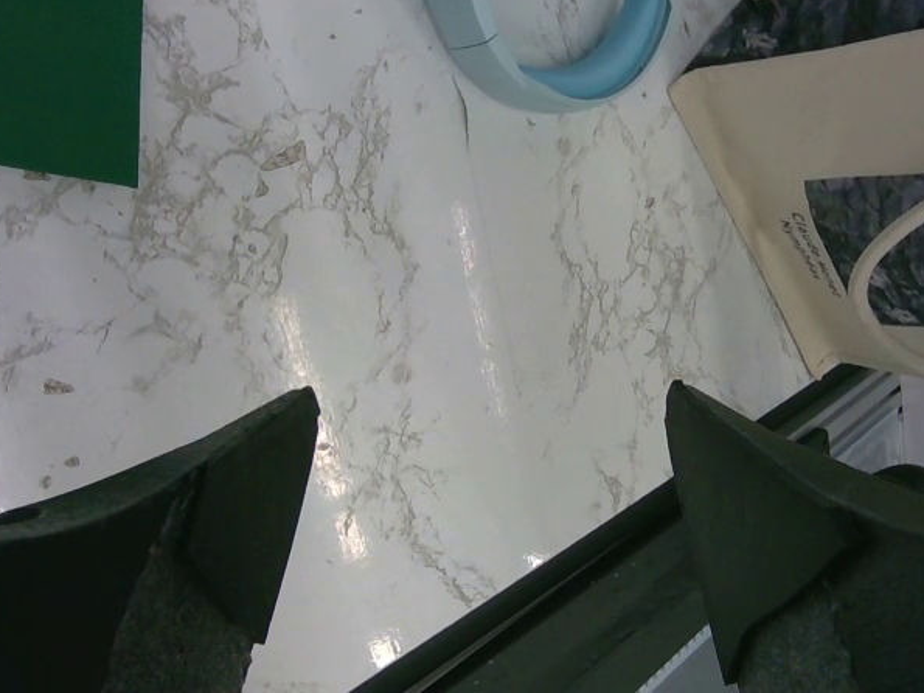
gripper pushed 30 cm where it points... still short of the green folder seen at column 67, row 10?
(a) Yes (b) No
b
How much do the fingers need to go left or right to get in line with the green folder seen at column 67, row 10?
(a) right 17.3 cm (b) left 17.3 cm
b
